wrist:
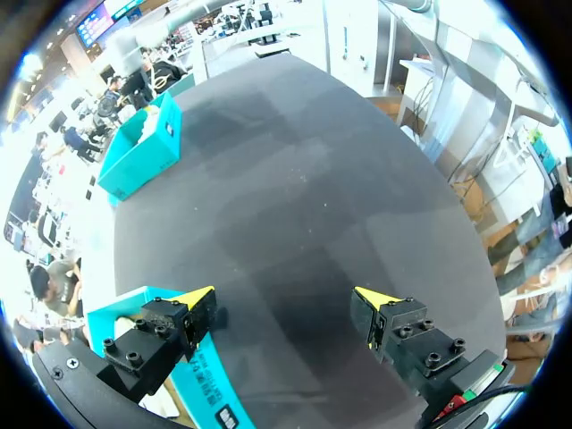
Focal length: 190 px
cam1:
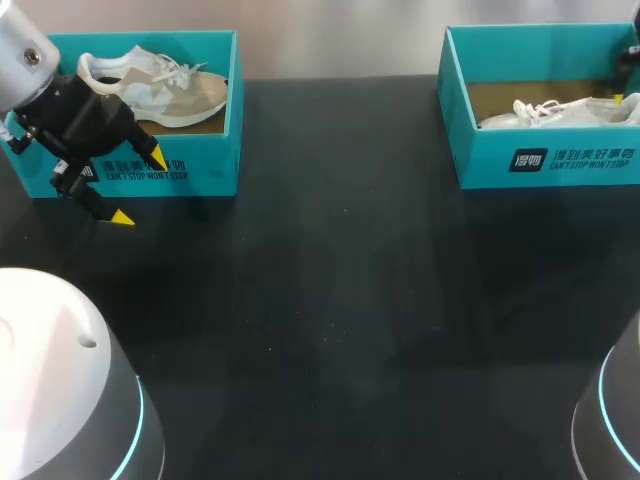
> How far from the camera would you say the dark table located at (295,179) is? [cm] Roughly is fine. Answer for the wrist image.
41
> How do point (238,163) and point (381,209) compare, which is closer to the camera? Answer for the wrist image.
point (381,209)
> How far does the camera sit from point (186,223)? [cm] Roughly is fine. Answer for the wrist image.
41
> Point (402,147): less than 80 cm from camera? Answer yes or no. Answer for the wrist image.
yes
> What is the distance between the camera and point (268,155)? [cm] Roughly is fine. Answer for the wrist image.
45
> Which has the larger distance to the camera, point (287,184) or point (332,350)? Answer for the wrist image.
point (287,184)
